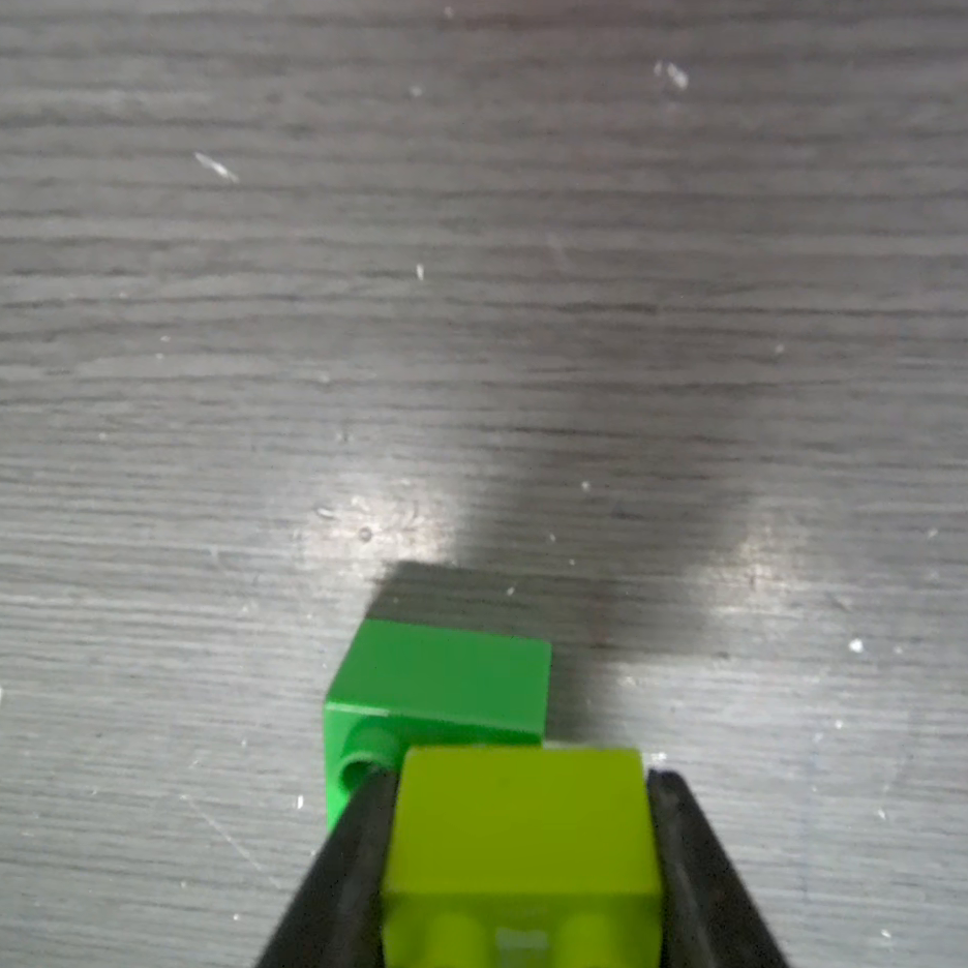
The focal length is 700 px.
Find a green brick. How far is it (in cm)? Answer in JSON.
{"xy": [442, 683], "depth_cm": 10.3}
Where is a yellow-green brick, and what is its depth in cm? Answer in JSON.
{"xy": [519, 833], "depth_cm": 7.9}
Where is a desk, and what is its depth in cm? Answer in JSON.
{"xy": [13, 320], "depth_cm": 10.4}
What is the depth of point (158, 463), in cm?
11.0
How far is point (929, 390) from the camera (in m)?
0.095
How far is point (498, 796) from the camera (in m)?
0.084
